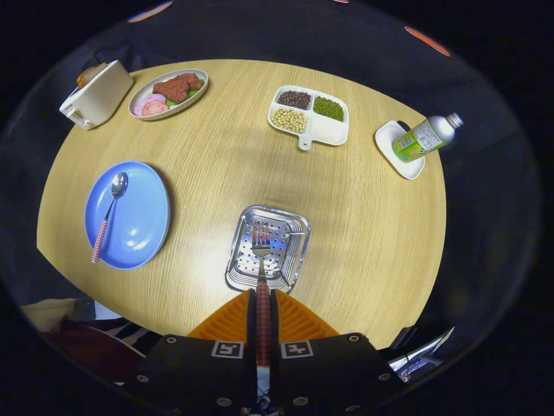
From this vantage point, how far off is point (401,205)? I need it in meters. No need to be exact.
It's 0.31 meters away.
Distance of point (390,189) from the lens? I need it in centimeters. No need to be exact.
That's 31 centimeters.
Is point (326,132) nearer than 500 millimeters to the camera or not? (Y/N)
Y
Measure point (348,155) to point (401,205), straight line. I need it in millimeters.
~151 millimeters
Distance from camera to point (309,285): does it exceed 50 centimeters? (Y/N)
N
